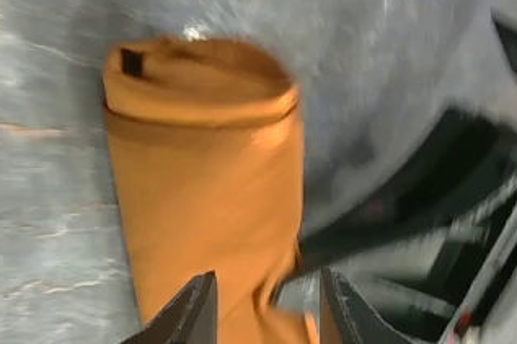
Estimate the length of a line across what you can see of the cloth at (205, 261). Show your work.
Physical size ≈ 7.0 cm
Endpoints: (132, 273), (296, 247)
Apparent size = √((296 - 132)² + (273 - 247)²) = 166 px
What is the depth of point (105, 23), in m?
0.224
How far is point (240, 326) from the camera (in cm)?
29.1
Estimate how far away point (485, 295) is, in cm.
28.4
